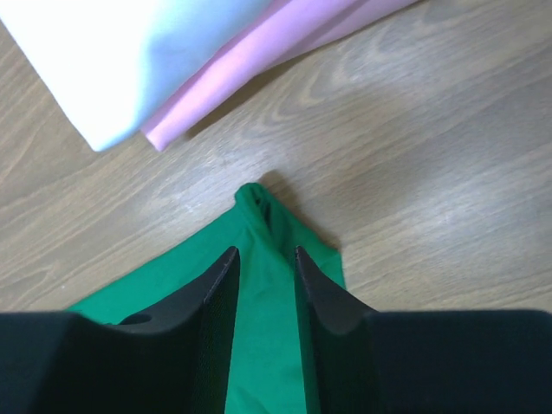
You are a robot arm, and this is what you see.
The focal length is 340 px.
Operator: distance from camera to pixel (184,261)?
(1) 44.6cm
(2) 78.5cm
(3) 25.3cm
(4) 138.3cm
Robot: 3
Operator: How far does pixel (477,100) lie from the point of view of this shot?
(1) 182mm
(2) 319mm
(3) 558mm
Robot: 1
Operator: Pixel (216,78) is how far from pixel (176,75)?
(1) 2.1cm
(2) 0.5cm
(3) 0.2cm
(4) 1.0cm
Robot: 1
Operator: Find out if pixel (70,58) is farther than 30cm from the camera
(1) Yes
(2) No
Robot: 2
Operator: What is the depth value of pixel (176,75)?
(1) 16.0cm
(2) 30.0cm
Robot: 1
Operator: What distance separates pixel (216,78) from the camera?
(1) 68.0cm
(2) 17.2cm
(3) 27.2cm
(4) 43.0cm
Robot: 2
